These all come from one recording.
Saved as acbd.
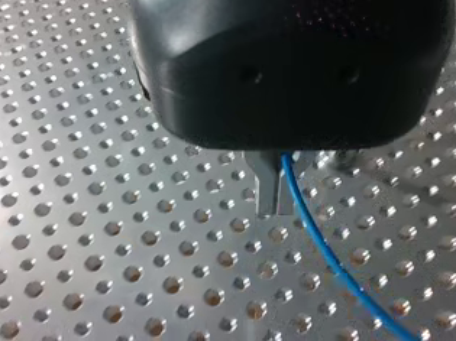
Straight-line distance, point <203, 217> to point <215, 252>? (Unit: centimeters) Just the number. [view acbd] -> 2
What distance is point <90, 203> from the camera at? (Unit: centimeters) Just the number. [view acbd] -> 23
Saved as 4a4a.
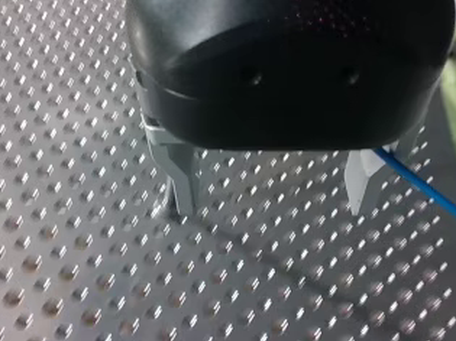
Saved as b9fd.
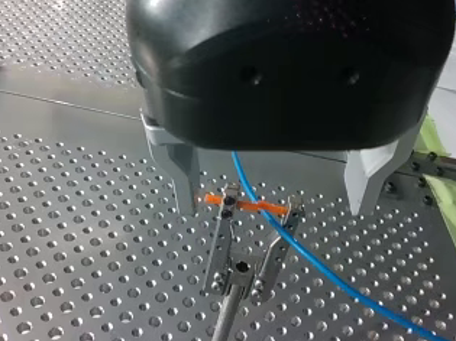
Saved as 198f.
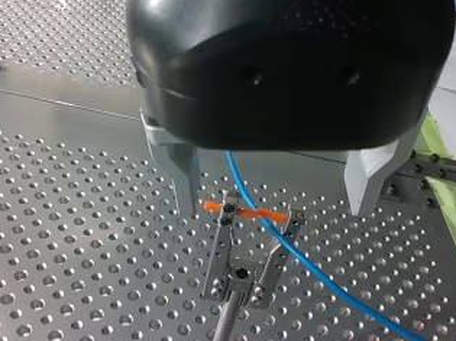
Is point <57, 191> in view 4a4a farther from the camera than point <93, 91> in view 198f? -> No.
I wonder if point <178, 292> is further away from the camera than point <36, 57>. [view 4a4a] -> No.
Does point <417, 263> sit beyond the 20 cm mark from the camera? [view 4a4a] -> Yes.
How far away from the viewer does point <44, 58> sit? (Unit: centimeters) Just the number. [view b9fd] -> 55
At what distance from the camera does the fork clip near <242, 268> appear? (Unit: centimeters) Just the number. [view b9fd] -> 20
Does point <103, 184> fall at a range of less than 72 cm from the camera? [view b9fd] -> Yes.
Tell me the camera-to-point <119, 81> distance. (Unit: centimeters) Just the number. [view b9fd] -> 54
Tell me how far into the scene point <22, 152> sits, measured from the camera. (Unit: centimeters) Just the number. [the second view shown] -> 29
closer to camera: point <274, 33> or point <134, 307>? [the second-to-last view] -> point <274, 33>
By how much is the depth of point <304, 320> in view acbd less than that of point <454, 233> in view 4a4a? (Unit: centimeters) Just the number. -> 13
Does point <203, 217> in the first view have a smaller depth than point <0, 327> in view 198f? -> Yes.
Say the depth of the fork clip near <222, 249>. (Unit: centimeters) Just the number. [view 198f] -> 18
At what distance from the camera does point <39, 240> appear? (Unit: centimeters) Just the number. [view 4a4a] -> 25
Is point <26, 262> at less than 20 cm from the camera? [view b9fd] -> No.
